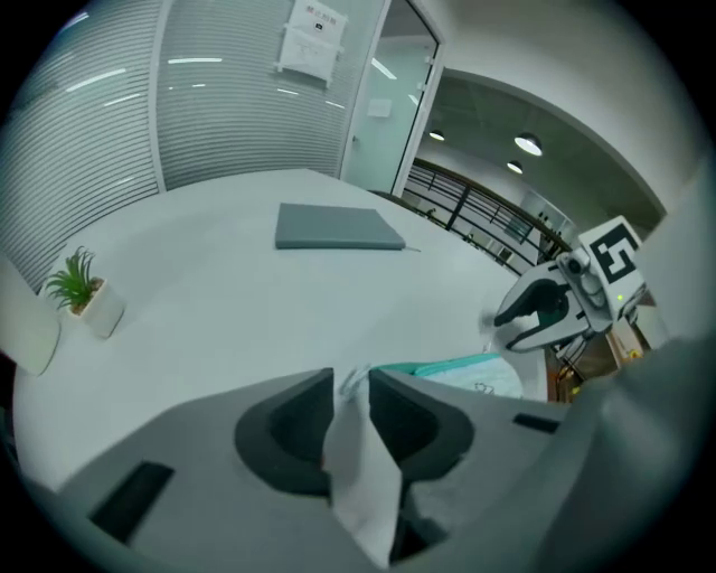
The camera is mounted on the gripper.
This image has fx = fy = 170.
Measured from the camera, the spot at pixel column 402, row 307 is 20.3 centimetres away.
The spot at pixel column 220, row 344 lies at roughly 12.3 centimetres from the camera.
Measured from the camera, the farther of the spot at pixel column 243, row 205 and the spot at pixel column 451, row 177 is the spot at pixel column 451, row 177.
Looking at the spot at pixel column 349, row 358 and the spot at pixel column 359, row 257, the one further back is the spot at pixel column 359, row 257.
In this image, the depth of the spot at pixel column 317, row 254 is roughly 23.9 centimetres.
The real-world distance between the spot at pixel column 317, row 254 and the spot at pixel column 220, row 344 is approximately 16.5 centimetres.
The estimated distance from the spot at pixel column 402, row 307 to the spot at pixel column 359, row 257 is 10.2 centimetres.
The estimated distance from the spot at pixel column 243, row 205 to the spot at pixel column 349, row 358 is 39.0 centimetres.
